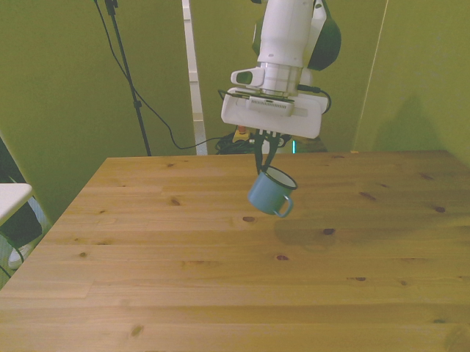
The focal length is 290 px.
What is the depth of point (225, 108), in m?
0.58
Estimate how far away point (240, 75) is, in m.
0.54
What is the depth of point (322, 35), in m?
0.57
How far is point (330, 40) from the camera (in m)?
0.57
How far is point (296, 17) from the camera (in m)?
0.49
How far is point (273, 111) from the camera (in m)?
0.56
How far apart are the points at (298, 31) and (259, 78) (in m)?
0.10
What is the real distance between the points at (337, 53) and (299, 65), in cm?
12.1
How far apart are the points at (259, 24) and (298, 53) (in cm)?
10.4
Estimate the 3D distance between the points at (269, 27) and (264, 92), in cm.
11.0
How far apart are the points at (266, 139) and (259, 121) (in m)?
0.04
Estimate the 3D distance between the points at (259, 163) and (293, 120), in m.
0.11
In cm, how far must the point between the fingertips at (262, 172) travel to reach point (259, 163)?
2.6
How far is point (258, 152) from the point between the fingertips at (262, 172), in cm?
4.9
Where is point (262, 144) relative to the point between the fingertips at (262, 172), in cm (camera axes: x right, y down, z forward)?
-0.3, -5.9, -3.2
